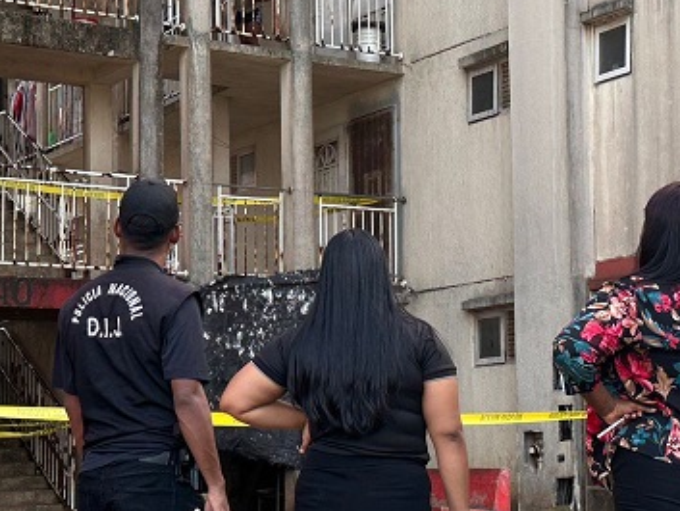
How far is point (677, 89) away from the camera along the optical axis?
16.7 m

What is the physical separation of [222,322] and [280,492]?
341cm

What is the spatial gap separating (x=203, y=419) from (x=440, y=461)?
880 mm

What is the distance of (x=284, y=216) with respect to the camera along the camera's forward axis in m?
19.8

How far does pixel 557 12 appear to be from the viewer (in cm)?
1813

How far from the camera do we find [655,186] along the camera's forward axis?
16.5 m

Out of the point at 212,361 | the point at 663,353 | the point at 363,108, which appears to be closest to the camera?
the point at 663,353

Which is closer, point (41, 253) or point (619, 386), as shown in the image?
point (619, 386)

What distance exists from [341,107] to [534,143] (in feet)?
14.7

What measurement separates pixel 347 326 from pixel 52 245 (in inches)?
566

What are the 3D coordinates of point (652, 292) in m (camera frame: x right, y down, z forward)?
(0.86, 0.10, 4.79)

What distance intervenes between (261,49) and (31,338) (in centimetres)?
417

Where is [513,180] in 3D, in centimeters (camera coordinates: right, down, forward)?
(187, -81, 1892)

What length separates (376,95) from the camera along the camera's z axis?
21.8 metres

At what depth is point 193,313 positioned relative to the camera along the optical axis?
549cm

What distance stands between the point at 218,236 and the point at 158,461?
578 inches

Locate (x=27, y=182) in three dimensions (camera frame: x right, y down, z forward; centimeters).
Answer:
(-314, -74, 1806)

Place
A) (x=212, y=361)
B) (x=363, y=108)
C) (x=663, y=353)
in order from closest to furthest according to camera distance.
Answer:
(x=663, y=353) < (x=212, y=361) < (x=363, y=108)

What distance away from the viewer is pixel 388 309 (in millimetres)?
4899

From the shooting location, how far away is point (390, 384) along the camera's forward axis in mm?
4768

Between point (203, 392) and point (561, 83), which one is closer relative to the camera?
point (203, 392)

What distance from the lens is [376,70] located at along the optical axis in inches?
826
